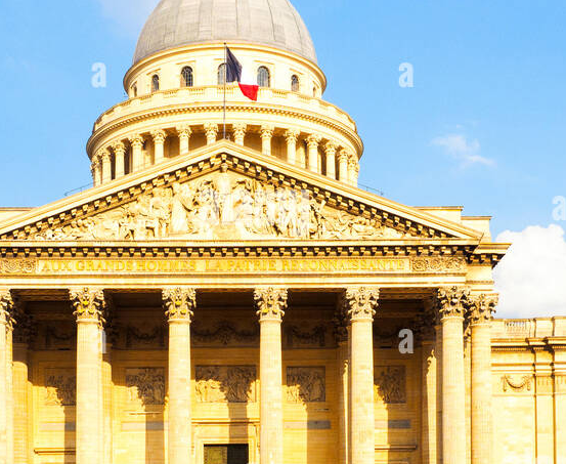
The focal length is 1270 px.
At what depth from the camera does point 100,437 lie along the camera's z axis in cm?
5665

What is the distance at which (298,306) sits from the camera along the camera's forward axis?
208 feet

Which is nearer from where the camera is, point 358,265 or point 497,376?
point 358,265

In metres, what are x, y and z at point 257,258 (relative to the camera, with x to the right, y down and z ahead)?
(-1.15, 1.20, 57.01)

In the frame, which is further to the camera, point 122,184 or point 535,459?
point 535,459

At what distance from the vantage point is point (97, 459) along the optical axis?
55.9 metres

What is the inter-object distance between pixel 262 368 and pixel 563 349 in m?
19.3

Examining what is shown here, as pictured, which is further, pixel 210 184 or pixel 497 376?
pixel 497 376

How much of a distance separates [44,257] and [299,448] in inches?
643

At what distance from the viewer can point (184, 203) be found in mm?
57357

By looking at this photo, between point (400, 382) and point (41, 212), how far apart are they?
66.0ft

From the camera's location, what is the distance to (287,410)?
6335 centimetres

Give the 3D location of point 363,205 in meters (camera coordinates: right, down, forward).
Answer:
(3.63, -1.19, 57.38)

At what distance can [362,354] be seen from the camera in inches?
2226

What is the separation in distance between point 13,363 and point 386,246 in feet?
60.4

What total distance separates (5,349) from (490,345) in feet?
79.0

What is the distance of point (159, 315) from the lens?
63.2 m

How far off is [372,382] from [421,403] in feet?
21.8

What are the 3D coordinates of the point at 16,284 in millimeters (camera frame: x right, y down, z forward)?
(-11827, 2326, 56301)

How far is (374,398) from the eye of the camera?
2421 inches

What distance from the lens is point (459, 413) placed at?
56981mm
